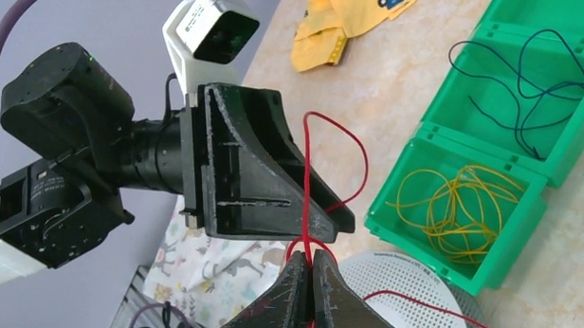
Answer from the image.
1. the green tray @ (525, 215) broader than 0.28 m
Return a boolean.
False
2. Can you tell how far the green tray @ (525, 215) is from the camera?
In this image, the depth of the green tray @ (525, 215) is roughly 351 mm.
